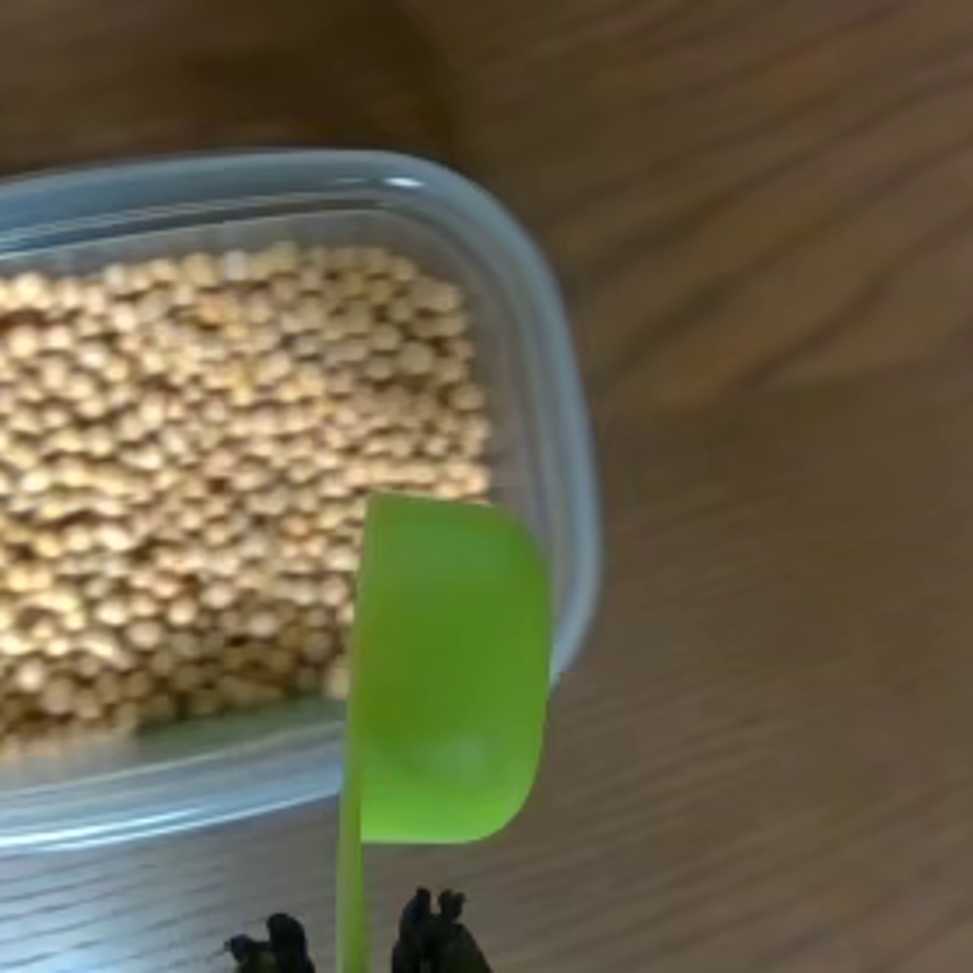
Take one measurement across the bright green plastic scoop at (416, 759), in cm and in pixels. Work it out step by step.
Physical span: about 2.1 cm
Edges: (348, 755), (533, 766)
Span in pixels = sqrt((533 - 348)^2 + (766 - 755)^2) = 185 px
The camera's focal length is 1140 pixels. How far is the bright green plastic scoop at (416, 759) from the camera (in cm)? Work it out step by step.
Depth = focal length * physical span / span in pixels = 1140 * 2.1 / 185 = 12.9 cm
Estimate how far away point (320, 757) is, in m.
0.224
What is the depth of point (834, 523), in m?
0.310
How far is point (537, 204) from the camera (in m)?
0.287
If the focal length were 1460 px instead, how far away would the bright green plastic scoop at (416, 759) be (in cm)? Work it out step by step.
Depth = focal length * physical span / span in pixels = 1460 * 2.1 / 185 = 16.6 cm
